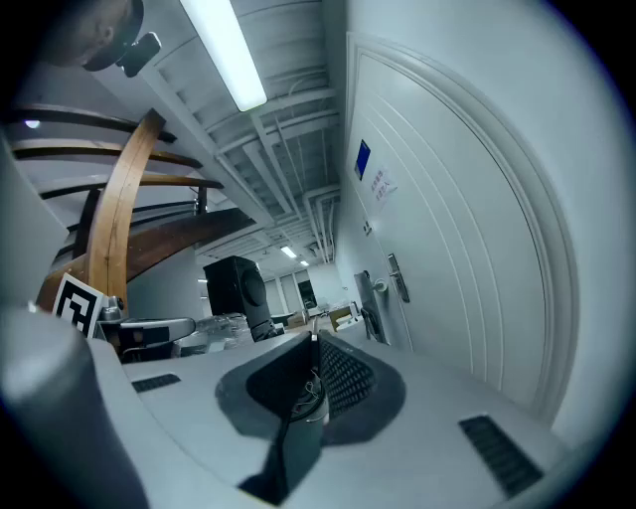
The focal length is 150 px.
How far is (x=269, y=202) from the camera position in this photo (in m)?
2.253

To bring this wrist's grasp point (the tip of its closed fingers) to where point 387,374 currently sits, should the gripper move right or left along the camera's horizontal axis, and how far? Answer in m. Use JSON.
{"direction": "right", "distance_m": 0.038}

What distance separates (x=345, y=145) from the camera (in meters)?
1.040

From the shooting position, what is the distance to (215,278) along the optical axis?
5.069 feet

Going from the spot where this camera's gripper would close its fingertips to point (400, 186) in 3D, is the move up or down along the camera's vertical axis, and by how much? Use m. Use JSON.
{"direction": "up", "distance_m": 0.393}

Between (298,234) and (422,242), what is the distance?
3109mm

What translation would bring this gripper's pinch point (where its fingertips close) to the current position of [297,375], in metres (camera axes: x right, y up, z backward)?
(-0.007, -0.026, 0.021)

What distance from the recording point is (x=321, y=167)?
1.798 meters

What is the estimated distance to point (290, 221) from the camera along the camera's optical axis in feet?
8.336

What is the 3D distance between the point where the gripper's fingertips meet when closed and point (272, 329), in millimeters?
2018

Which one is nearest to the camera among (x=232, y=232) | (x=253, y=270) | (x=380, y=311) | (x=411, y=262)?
(x=411, y=262)

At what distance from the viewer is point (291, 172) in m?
1.769

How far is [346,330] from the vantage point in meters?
2.709

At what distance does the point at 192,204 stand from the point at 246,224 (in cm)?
163.4

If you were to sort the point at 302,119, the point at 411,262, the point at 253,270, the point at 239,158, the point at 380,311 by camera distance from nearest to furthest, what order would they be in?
the point at 411,262 → the point at 302,119 → the point at 239,158 → the point at 380,311 → the point at 253,270

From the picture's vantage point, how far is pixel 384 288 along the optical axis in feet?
4.224

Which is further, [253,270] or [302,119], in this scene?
[253,270]

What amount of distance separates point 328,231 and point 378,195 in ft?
8.130

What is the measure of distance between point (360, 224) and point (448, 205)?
117.0cm

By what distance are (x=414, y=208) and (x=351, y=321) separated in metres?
2.786

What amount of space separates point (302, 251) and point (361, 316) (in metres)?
2.247

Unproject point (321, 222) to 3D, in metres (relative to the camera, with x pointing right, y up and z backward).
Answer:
(0.067, 0.648, -2.710)

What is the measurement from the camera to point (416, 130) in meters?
0.390

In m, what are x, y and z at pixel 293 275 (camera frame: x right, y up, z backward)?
(-0.807, -0.614, -4.952)

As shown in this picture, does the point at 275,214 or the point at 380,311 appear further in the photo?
the point at 275,214

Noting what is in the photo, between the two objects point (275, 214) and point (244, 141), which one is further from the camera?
point (275, 214)

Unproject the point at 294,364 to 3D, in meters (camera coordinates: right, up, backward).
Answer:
(-0.015, -0.069, -0.085)
